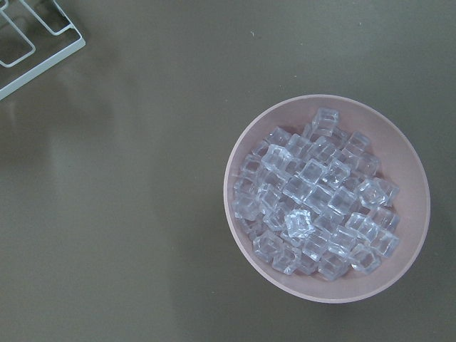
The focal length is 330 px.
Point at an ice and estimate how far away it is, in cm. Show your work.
Pixel: (365, 260)
Endpoints: (352, 249), (373, 270)
Size in the image = √((373 − 352)² + (270 − 249)²) = 30 px
Real size ≈ 2.8 cm
Distance = focal length × real size / size in the image = 330 × 2.8 / 30 = 30.8 cm
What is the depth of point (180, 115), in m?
0.42
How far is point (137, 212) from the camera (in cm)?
39.5
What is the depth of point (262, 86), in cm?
43.9
